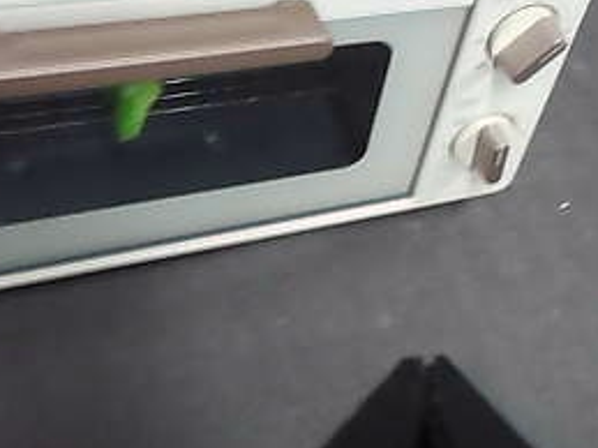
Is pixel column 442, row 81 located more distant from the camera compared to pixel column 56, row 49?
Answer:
Yes
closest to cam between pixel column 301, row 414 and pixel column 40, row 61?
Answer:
pixel column 40, row 61
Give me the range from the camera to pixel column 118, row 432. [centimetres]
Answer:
51.0
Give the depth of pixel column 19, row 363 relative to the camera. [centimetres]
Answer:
52.8
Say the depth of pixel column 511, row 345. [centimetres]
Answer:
56.4
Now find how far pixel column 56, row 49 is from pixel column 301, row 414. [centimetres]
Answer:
22.6
